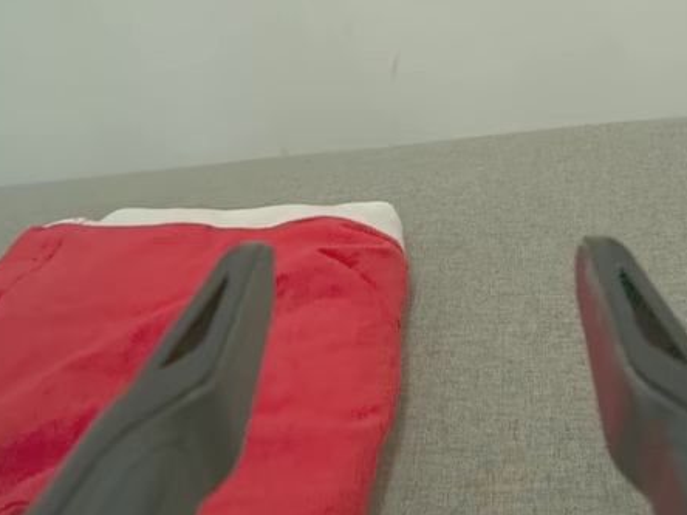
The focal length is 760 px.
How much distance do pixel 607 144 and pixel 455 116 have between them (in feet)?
0.82

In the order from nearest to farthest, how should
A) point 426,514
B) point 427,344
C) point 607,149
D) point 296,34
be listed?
point 426,514 < point 427,344 < point 607,149 < point 296,34

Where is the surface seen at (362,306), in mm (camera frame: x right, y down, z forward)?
(7, 18, 275)

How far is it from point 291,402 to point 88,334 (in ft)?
0.24

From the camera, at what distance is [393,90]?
66.0 centimetres

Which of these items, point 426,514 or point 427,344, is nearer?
point 426,514

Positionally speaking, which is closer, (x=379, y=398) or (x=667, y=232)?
(x=379, y=398)

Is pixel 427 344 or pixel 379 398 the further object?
pixel 427 344

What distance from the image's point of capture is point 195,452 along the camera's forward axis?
0.278 feet

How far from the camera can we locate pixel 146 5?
0.68 metres

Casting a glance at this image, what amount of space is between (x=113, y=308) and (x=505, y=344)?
141 mm

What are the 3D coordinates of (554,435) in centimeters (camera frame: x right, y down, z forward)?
(6.9, 5.8, 24.1)

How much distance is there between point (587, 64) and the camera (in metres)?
0.61

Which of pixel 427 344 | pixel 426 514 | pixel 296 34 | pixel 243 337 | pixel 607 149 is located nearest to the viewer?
pixel 243 337

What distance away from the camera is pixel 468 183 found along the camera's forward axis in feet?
1.33

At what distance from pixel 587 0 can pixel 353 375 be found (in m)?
0.46

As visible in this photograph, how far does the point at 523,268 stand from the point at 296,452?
141mm

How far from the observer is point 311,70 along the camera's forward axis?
0.67m

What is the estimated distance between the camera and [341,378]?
0.25 m

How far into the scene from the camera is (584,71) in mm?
611

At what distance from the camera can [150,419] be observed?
81 mm

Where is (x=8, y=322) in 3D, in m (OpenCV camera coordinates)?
(-0.113, 0.022, 0.275)

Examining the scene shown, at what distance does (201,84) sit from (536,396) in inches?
20.69
